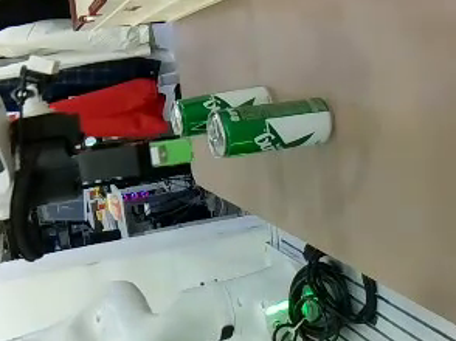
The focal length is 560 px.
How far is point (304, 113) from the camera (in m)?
0.585
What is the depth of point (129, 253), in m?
2.148
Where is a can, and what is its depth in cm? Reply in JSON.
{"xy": [287, 124], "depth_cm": 58.1}
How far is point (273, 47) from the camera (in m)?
0.696
